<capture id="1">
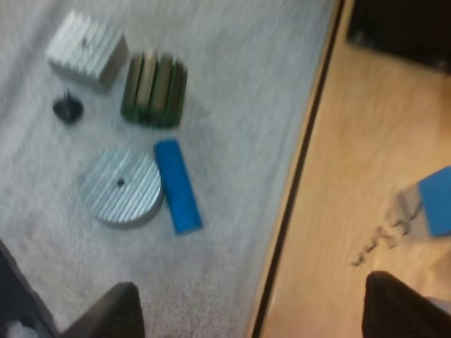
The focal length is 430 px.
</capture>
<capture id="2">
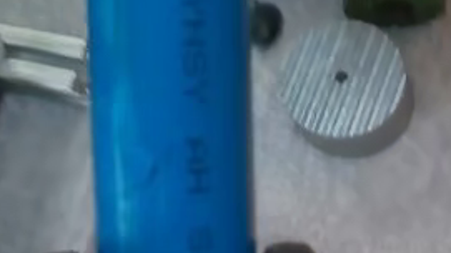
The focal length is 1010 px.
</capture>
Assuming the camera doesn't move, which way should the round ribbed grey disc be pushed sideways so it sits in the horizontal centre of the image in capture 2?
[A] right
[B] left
B
